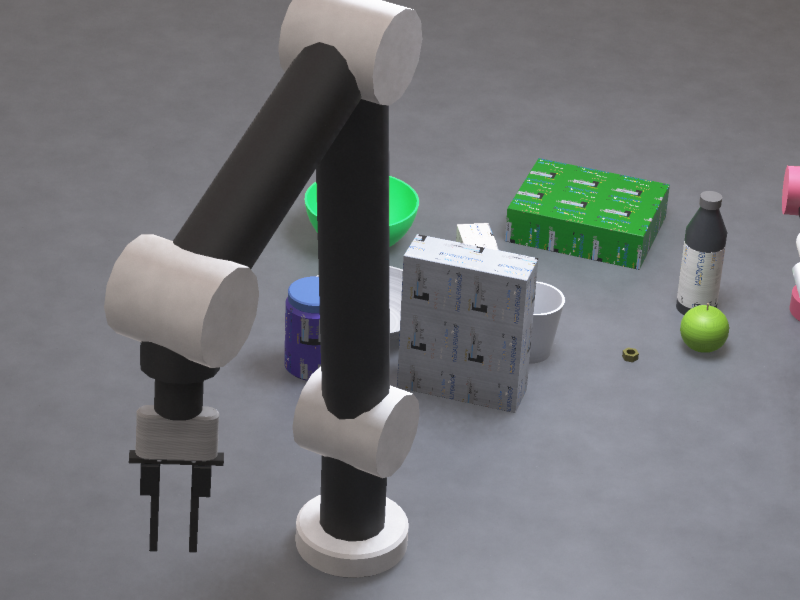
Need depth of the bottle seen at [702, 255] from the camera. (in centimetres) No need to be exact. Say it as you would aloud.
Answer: Three hundred eight centimetres.
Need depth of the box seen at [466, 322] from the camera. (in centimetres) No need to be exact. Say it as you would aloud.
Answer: Two hundred eighty-seven centimetres.
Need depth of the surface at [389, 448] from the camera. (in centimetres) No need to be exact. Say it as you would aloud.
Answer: Two hundred fifty-five centimetres.
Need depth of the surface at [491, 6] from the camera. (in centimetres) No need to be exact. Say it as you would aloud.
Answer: Three hundred ninety-seven centimetres.
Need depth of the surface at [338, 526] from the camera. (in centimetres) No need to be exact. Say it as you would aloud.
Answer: Two hundred sixty-two centimetres.
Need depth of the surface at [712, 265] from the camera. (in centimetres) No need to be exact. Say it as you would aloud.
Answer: Three hundred nine centimetres.
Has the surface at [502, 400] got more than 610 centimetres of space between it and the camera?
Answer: No.
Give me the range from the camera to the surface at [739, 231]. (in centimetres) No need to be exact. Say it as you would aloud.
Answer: Three hundred thirty-four centimetres.
